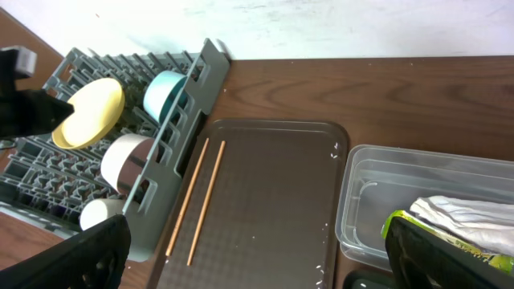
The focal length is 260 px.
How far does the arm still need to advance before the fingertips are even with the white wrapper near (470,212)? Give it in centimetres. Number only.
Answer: 19.5
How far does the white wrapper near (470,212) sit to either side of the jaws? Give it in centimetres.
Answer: 27.6 to the right
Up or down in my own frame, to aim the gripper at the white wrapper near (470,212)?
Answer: down
